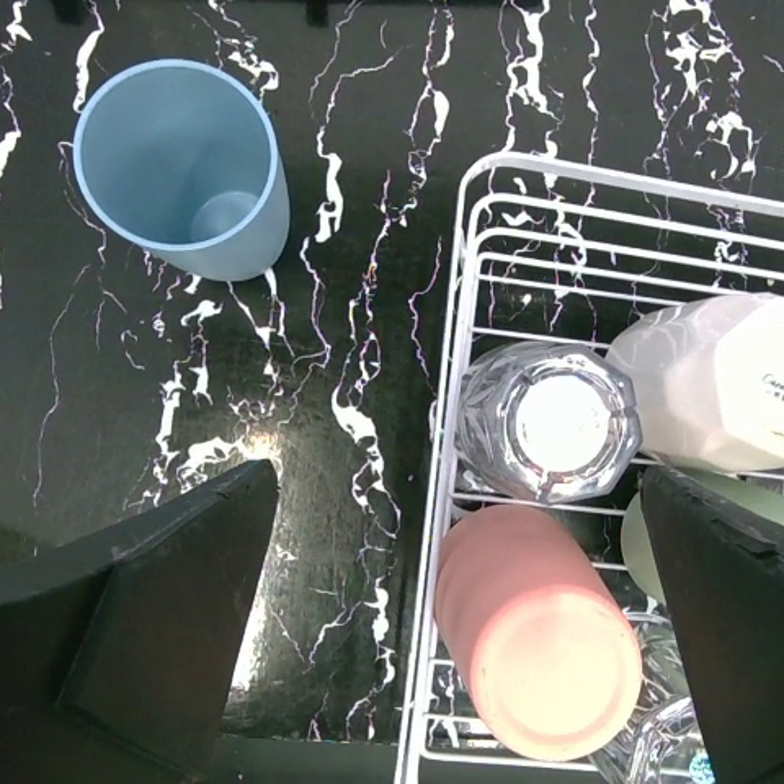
> Suppose the blue cup at x=178, y=164 gets nudged to the right in the picture; would it end up more centred?
yes
> If you swept your gaze across the photo from one side edge to the other, which edge, left or right, should you start from to reach the blue cup at x=178, y=164 as late as possible?
right
> Judging sizes from this photo as if everything were the same distance away, would you overestimate or underestimate the size of the blue cup at x=178, y=164 relative to the pink cup at x=541, y=644?
underestimate
> Using a camera frame where z increases straight out from the lens, is the z value of the blue cup at x=178, y=164 smaller than that of the pink cup at x=541, y=644?
no
